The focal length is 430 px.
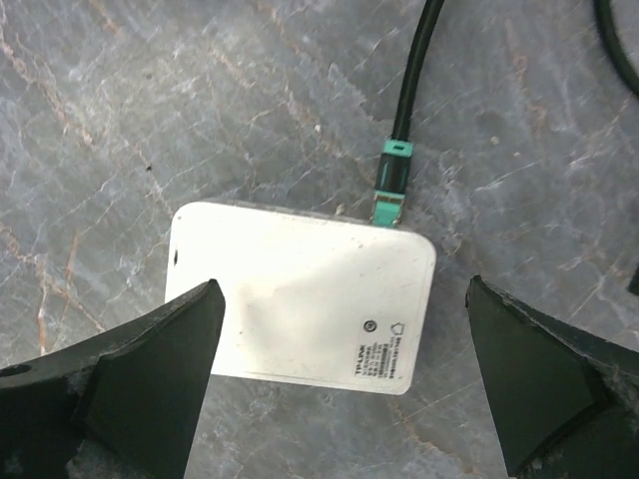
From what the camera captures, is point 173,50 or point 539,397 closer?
point 539,397

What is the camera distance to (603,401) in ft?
0.222

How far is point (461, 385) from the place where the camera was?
0.670 feet

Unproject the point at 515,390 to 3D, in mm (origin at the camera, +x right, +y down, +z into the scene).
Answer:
(49, 38, 105)

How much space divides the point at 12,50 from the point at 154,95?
0.056 metres

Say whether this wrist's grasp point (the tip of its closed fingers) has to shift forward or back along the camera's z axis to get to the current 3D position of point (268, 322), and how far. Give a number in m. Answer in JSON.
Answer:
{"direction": "forward", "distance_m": 0.024}

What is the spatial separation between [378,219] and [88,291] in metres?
0.131

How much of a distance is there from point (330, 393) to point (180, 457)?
0.332ft

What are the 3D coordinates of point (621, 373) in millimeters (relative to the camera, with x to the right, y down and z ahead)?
(50, 22, 68)

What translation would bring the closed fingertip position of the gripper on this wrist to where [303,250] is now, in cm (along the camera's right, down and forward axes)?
(-1.5, -1.3, 2.0)

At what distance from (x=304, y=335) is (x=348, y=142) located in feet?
0.273

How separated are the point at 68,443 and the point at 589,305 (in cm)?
21.2

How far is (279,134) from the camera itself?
0.604 ft

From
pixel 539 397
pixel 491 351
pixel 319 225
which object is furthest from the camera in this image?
pixel 319 225

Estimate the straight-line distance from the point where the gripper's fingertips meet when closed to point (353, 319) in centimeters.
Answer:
3.0

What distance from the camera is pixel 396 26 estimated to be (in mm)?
176

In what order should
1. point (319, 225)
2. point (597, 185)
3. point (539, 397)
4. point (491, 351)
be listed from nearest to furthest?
point (539, 397) → point (491, 351) → point (319, 225) → point (597, 185)

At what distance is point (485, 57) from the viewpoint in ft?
0.586

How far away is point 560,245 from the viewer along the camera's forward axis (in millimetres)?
193

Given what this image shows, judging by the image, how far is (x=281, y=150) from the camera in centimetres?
18.5

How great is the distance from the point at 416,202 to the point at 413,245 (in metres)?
0.029

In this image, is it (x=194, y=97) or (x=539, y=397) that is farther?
(x=194, y=97)

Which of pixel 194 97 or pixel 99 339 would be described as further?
pixel 194 97

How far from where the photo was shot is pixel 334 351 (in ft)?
0.578

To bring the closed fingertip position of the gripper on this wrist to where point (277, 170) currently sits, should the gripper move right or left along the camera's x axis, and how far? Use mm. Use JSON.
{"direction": "left", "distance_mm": 27}

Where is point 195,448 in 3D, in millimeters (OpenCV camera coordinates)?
(-59, 100, 209)

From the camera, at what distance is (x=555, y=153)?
0.185 metres
